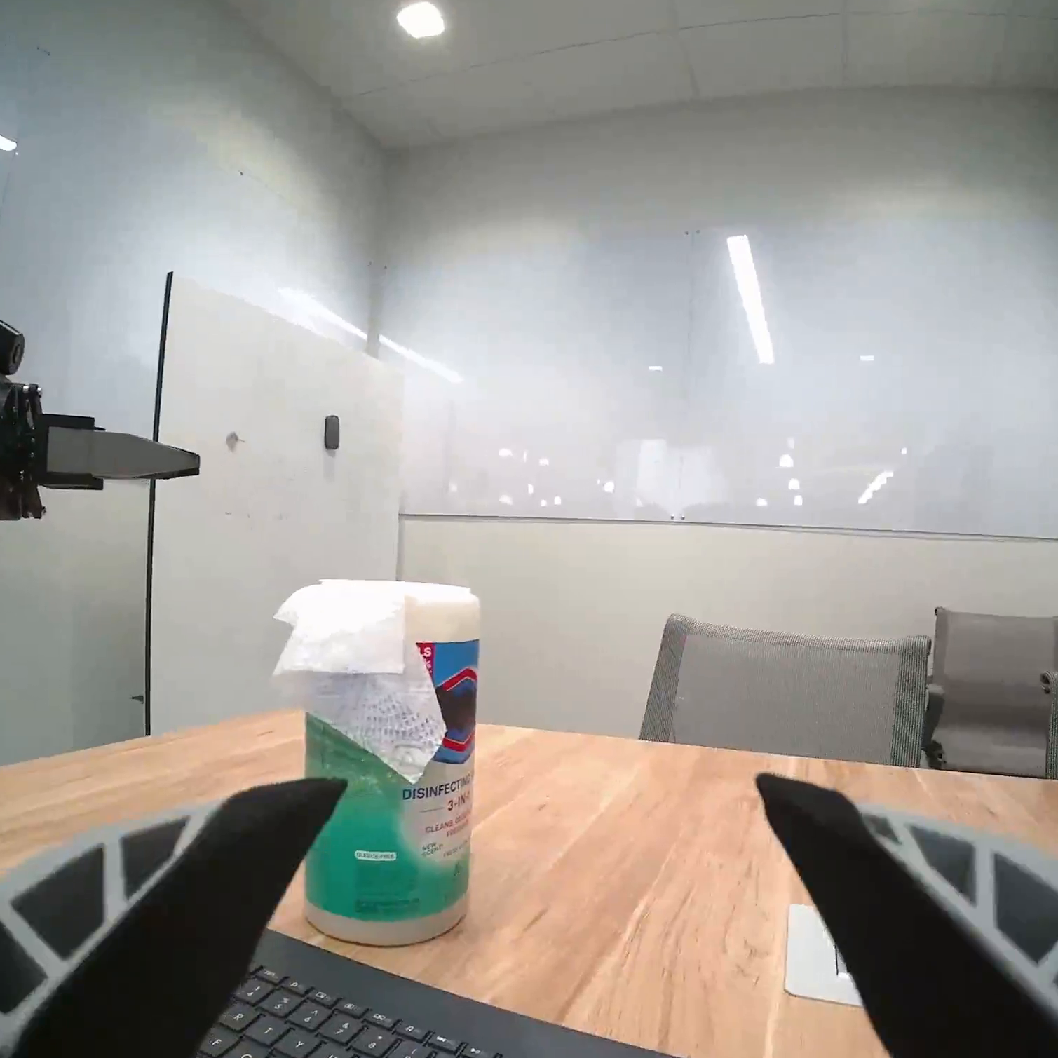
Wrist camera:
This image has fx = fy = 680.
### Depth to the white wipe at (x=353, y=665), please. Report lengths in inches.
It's about 14.3in away.

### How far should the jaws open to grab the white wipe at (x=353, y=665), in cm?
Roughly 7.5cm.

